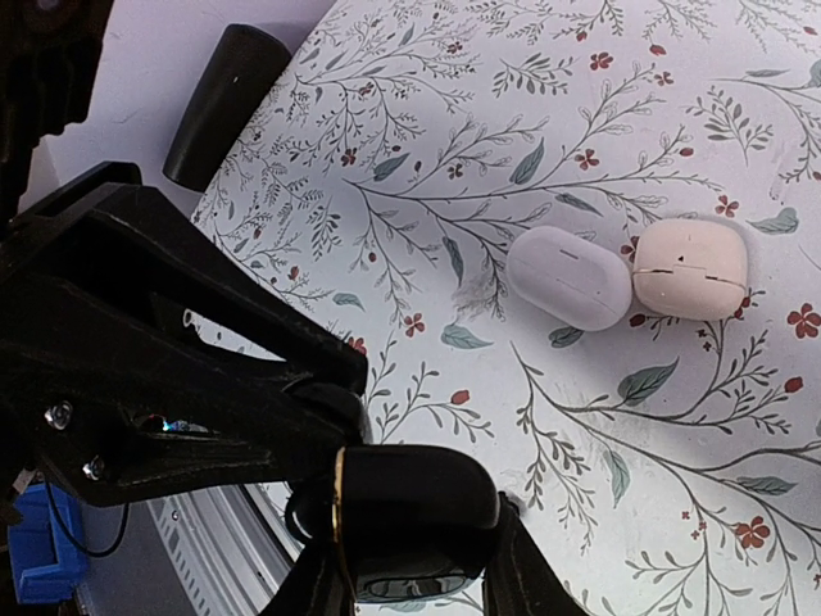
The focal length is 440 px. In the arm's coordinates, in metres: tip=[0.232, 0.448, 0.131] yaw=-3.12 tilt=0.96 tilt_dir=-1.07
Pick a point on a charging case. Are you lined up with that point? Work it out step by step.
Charging case: pixel (566, 275)
Where the gripper would land if it went straight down: (558, 489)
Offset right in the picture: about 0.021 m
Offset up in the picture: about 0.096 m
Picture right, in the arm's axes = (cos(yaw), sin(yaw)) = (cos(-3.12), sin(-3.12)) = (-1.000, -0.022)
Picture up, in the arm's axes = (-sin(yaw), cos(yaw)) = (0.022, -1.000)
Move = offset right * picture right + offset up * picture up = 0.021 * (-1.000, -0.022) + 0.096 * (0.022, -1.000) = (-0.019, -0.096) m
Goal = tip + move = (0.232, 0.448) + (-0.019, -0.096) = (0.213, 0.352) m
Distance to move = sqrt((-0.019)^2 + (-0.096)^2) = 0.098 m
Lined up (within 0.02 m)? 0.098 >= 0.02, so no
